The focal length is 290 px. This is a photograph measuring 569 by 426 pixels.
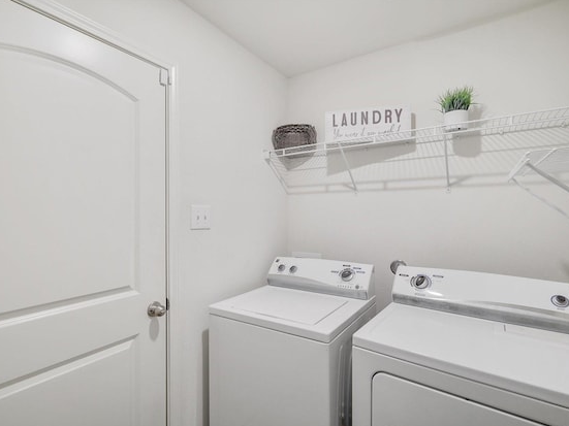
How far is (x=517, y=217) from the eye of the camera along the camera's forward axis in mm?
1564

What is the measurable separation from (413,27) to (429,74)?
29 cm

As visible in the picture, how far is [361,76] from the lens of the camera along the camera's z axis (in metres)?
2.06

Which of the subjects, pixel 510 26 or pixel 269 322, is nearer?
pixel 269 322

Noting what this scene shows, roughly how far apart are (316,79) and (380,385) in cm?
209

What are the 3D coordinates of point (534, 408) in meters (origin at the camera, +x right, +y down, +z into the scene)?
(0.71, 0.56, 0.81)

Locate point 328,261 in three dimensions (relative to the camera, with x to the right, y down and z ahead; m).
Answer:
(0.28, 0.30, 1.79)

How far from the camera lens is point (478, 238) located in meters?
1.66

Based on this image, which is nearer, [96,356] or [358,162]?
[96,356]

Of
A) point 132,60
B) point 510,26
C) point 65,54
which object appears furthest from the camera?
point 510,26

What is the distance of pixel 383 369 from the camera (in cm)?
104

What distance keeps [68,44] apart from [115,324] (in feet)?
3.74

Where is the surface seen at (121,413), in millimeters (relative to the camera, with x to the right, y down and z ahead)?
(-716, 880, 1251)

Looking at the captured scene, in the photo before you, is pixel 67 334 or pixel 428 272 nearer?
pixel 67 334

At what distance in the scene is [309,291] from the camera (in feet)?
5.84

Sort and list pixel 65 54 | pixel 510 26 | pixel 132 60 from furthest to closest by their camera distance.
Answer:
pixel 510 26, pixel 132 60, pixel 65 54

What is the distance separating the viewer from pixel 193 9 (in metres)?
1.59

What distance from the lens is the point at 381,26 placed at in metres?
1.74

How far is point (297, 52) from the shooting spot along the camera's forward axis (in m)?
2.02

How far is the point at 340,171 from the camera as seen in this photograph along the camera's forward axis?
7.02 ft

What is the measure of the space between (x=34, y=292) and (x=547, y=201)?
2.32 meters

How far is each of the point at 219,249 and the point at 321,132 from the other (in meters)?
1.20

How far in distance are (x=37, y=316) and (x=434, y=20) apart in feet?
7.86
